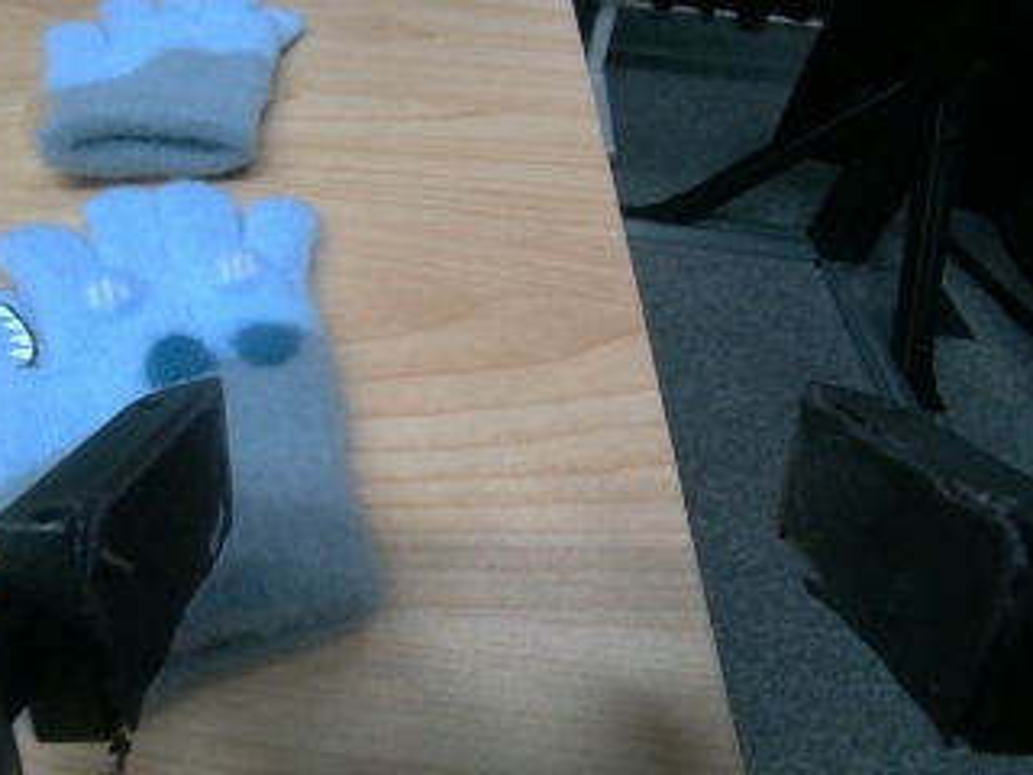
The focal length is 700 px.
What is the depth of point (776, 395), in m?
1.01
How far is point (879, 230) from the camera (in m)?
1.14
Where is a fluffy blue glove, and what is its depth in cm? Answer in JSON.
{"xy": [163, 72], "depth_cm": 21.3}
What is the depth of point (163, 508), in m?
0.08
